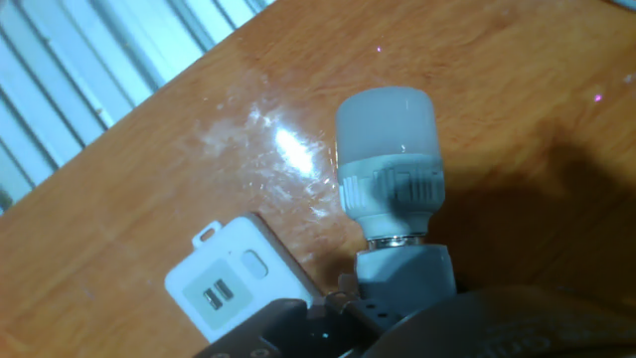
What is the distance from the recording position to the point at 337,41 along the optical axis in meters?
0.31

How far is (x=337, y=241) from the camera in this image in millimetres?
316

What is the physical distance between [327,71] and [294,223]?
0.358 feet

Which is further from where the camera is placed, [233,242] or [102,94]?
[102,94]

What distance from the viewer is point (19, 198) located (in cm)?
32.4

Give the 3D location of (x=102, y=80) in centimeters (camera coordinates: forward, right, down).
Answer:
(32.0, -15.7, -7.1)

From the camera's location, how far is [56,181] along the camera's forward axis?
0.32 metres

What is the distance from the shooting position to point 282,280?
28.6 centimetres

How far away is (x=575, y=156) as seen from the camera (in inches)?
12.23

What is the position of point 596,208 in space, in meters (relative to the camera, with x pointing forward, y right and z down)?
(0.311, 0.188, 0.019)

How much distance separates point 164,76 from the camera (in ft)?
1.05

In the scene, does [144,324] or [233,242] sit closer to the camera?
[233,242]

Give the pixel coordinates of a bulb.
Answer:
[391,189]

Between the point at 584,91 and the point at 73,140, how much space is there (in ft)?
1.18

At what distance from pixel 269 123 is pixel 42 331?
22.0cm

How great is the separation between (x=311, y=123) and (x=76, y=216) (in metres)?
0.18

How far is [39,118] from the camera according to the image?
0.32 m
